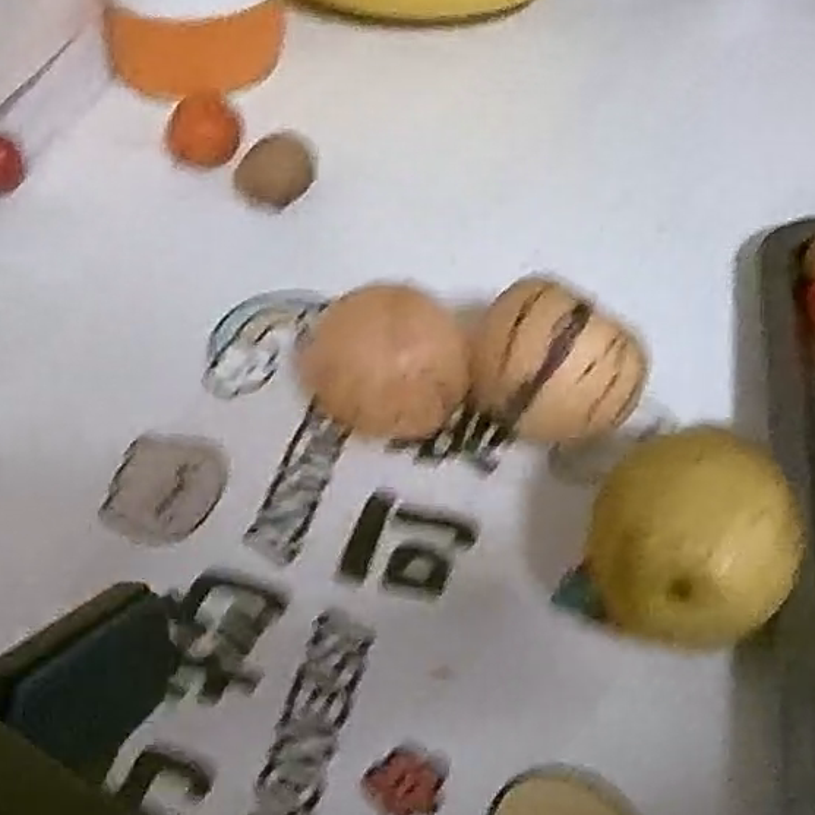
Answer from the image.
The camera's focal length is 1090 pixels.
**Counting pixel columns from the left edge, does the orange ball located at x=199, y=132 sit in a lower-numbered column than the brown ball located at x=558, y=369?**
Yes.

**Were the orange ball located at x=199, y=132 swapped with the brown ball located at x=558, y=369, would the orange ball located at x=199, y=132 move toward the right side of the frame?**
Yes.

